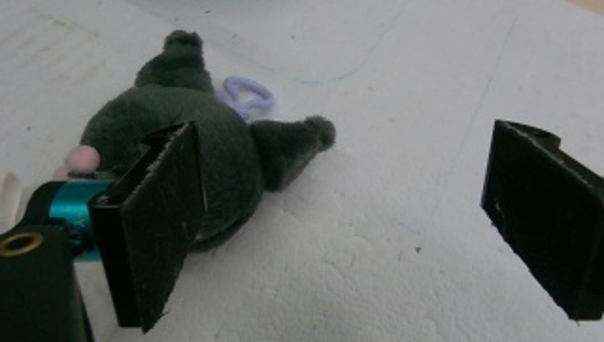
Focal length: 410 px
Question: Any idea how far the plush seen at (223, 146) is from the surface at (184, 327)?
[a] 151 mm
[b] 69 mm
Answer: b

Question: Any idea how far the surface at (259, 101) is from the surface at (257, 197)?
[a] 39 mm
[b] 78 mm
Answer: b

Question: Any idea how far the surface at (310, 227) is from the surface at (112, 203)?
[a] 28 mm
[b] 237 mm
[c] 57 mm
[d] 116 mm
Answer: d

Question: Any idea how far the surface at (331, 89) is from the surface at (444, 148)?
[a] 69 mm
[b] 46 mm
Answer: a

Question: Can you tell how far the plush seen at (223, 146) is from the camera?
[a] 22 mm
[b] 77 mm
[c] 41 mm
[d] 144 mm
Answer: d

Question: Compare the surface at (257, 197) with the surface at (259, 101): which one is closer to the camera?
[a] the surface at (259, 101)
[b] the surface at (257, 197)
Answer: b

